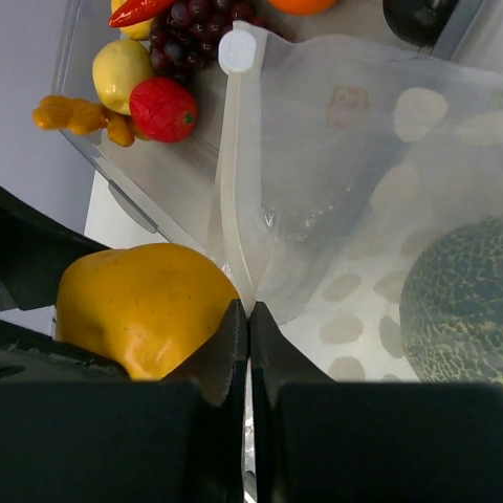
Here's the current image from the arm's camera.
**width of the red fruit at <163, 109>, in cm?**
approximately 7 centimetres

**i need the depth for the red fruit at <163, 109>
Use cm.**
approximately 41 centimetres

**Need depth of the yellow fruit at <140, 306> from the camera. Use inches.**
approximately 6 inches

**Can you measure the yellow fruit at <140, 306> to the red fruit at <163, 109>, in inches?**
approximately 12 inches

